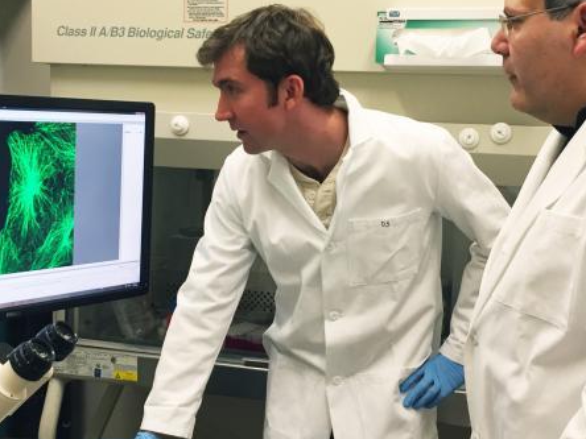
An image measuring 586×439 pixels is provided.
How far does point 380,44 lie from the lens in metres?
1.65

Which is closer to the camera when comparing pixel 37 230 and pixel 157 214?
pixel 37 230

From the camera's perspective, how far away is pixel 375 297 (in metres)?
1.51

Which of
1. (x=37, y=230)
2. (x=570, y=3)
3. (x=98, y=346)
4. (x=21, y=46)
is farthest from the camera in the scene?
(x=21, y=46)

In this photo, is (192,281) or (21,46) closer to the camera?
(192,281)

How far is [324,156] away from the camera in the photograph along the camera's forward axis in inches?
62.2

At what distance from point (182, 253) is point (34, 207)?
72cm

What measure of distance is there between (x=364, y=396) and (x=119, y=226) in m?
0.60

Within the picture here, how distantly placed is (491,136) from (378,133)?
0.86 feet

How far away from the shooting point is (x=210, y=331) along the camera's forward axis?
157 cm

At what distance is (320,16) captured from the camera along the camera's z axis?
170 cm

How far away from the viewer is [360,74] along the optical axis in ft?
5.67

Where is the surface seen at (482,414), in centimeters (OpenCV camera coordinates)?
(27, 28, 111)

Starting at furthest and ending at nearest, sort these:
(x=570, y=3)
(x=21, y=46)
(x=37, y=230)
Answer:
(x=21, y=46) → (x=37, y=230) → (x=570, y=3)

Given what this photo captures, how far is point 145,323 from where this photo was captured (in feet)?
6.83

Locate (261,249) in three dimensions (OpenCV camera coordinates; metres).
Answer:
(-0.06, 0.06, 1.60)

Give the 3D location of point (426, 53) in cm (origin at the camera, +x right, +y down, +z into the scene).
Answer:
(27, -34, 159)

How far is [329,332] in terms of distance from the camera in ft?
4.89

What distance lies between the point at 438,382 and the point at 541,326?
540 mm

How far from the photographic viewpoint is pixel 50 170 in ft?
4.84

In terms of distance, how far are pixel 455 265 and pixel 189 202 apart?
0.73 metres

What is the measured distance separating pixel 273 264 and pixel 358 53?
1.62 feet

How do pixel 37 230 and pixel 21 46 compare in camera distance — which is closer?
pixel 37 230
